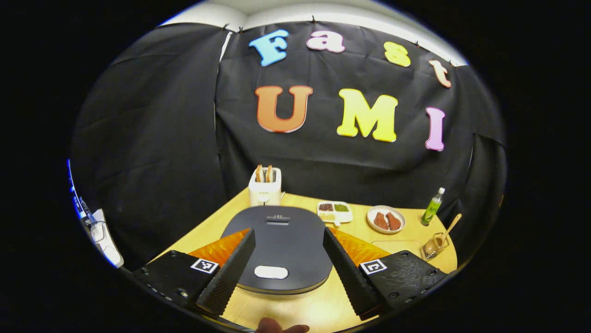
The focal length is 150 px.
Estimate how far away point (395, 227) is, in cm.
42.8
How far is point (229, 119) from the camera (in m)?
0.761
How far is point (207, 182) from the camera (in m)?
0.794
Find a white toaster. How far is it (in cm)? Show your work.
Location: (263, 191)
Edges: (248, 187), (280, 186)
Apparent span = sqrt((280 - 248)**2 + (187 - 186)**2) = 32 px
True span ~ 11.0 cm
Depth = focal length * true span / apparent span = 150 * 11.0 / 32 = 51.6 cm
